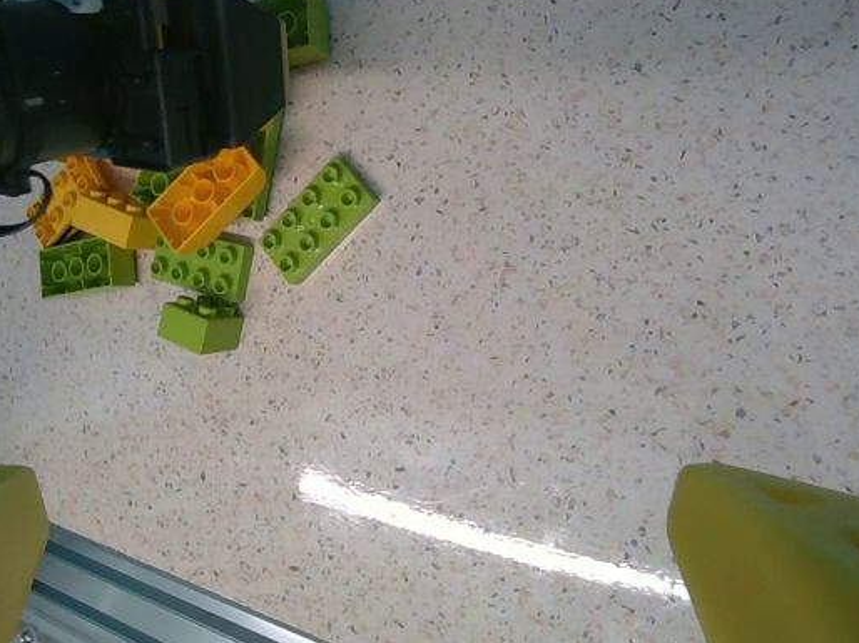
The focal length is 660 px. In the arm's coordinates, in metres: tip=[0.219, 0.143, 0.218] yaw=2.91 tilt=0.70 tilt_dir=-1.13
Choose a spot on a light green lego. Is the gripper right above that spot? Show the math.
Light green lego: pixel (84, 264)
Where the gripper would land: (584, 362)
Offset right in the picture ≈ -0.286 m
Offset up in the picture ≈ 0.052 m
Picture right, in the arm's axes = (cos(yaw), sin(yaw)) = (cos(2.91), sin(2.91)) = (-0.973, 0.230)
Picture up, in the arm's axes = (-sin(yaw), cos(yaw)) = (-0.230, -0.973)
Move = offset right × picture right + offset up × picture up = -0.286 × (-0.973, 0.230) + 0.052 × (-0.230, -0.973) = (0.266, -0.116) m
Target = tip + move = (0.219, 0.143) + (0.266, -0.116) = (0.485, 0.027) m
Distance to move = √(0.266² + (-0.116)²) = 0.290 m
Lined up (within 0.02 m)? 0.290 ≥ 0.02, so no
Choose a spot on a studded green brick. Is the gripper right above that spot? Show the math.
Studded green brick: pixel (214, 271)
Where the gripper would land: (584, 362)
Offset right in the picture ≈ -0.191 m
Offset up in the picture ≈ 0.045 m
Picture right, in the arm's axes = (cos(yaw), sin(yaw)) = (cos(2.91), sin(2.91)) = (-0.973, 0.230)
Picture up, in the arm's axes = (-sin(yaw), cos(yaw)) = (-0.230, -0.973)
Move = offset right × picture right + offset up × picture up = -0.191 × (-0.973, 0.230) + 0.045 × (-0.230, -0.973) = (0.175, -0.088) m
Target = tip + move = (0.219, 0.143) + (0.175, -0.088) = (0.394, 0.055) m
Distance to move = √(0.175² + (-0.088)²) = 0.196 m
Lined up (within 0.02 m)? 0.196 ≥ 0.02, so no
